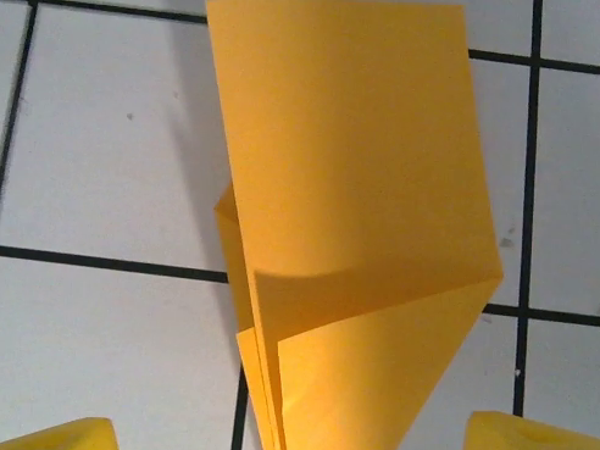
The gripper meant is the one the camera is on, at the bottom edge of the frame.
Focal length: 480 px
Question: Which way should the end effector shift to line up with the orange-yellow paper at x=357, y=237, left or right?
Answer: Right.

Question: What distance separates the orange-yellow paper at x=357, y=237 from the camera? [inches]
Answer: 6.4 inches.

